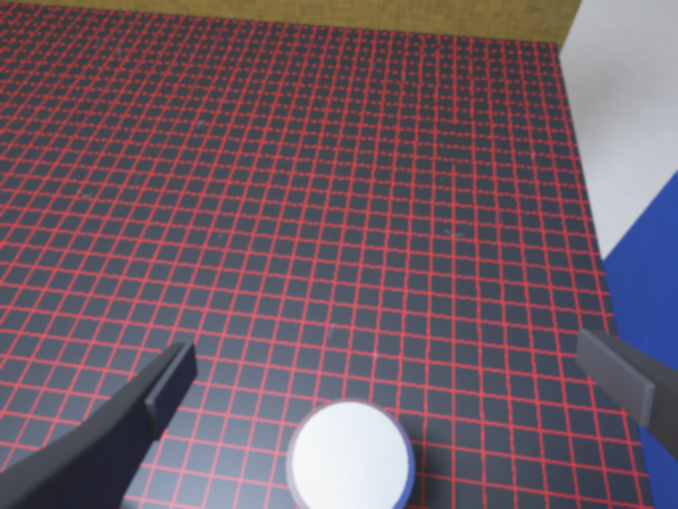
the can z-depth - 24.1 centimeters
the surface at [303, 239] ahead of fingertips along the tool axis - 34.9 centimeters
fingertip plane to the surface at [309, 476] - 9.0 centimeters
